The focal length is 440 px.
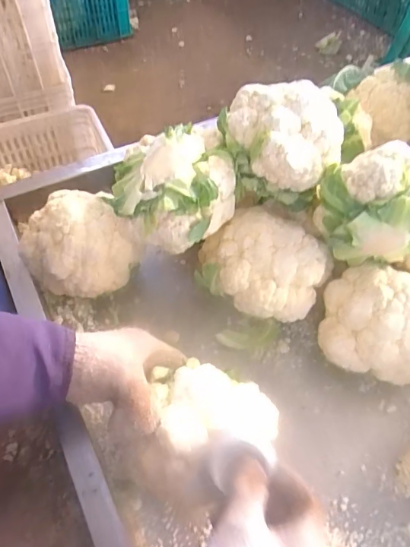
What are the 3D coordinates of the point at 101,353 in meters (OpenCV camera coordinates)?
(-0.092, 0.071, 0.388)

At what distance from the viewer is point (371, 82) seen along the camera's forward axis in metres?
0.732

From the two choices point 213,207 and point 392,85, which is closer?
point 213,207

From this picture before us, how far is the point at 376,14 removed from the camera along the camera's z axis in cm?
169.8

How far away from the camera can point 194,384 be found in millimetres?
403

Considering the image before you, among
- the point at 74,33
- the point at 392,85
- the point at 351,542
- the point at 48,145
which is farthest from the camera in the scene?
the point at 74,33

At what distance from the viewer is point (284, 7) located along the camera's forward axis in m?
1.635

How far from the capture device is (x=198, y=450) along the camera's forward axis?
0.374 metres

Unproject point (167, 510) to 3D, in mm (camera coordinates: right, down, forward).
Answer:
(-40, 257, 467)

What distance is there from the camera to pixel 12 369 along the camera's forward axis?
35.8cm

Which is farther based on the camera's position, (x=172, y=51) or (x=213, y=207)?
(x=172, y=51)

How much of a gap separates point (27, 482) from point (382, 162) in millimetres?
755

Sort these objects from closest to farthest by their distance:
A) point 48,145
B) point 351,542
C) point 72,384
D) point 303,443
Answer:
point 72,384 → point 351,542 → point 303,443 → point 48,145

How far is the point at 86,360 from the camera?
14.92 inches

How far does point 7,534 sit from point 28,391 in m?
0.530

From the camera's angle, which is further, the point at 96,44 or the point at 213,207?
the point at 96,44

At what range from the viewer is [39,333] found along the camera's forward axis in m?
0.381

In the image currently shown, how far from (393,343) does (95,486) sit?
35.0 cm

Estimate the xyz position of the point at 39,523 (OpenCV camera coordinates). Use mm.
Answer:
(-282, 428, 731)

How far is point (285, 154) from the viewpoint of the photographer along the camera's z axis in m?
0.507

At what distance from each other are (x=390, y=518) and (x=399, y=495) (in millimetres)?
27

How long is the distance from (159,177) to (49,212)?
0.501ft

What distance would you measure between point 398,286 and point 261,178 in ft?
0.665
